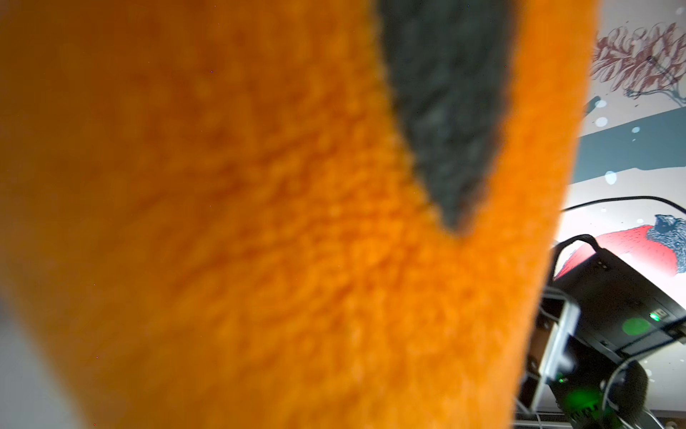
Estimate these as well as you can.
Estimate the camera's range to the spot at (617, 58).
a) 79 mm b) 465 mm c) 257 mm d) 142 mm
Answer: b
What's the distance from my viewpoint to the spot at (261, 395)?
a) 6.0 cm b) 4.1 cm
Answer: a
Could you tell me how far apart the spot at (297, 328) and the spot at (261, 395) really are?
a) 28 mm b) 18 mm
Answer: b
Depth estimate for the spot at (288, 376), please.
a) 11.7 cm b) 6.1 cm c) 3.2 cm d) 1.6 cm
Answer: b
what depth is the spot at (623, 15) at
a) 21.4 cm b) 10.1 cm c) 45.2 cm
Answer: c
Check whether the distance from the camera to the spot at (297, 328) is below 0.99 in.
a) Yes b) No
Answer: b
